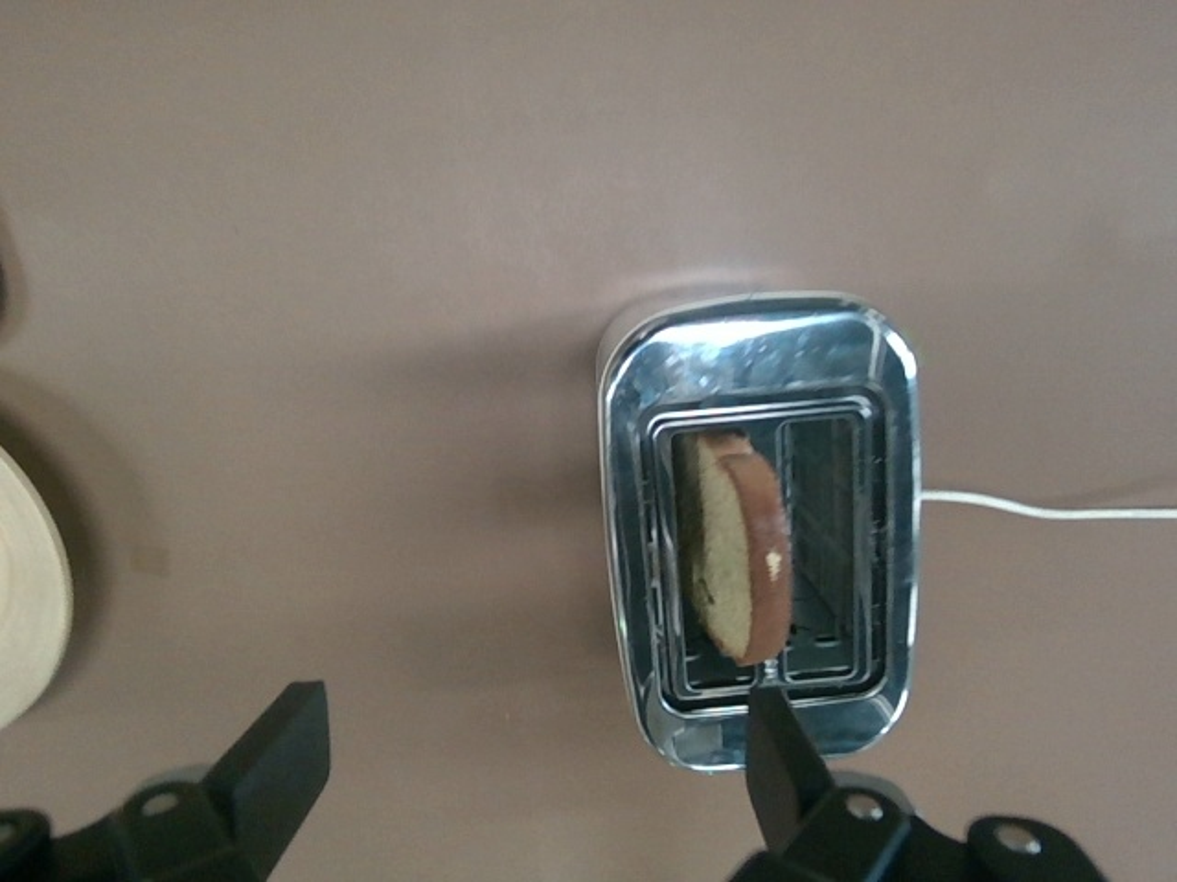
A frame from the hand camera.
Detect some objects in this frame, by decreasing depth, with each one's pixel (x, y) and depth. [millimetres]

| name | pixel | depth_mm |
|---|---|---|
| silver toaster | [822, 384] | 335 |
| bread slice | [734, 533] | 315 |

